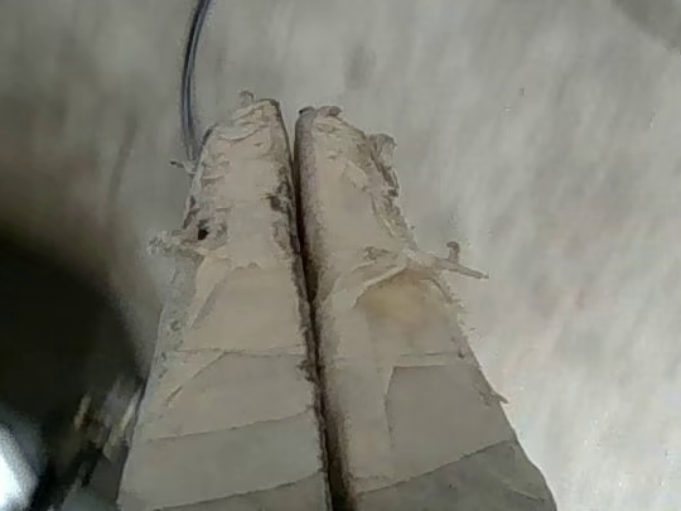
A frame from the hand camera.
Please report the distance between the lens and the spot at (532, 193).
0.551 meters
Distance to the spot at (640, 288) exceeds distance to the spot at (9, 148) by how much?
0.097 meters
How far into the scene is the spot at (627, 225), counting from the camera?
0.569 meters
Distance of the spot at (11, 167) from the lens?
0.503 meters
